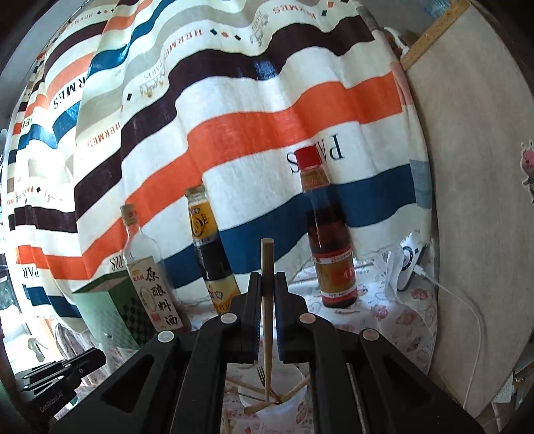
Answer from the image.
> Nudging the green checkered box located at (110,306) so it sits nearer the image's vertical centre line means moving it which way, left or right?
right
> Should a person facing the camera turn left to look at the green checkered box located at (110,306)?
no
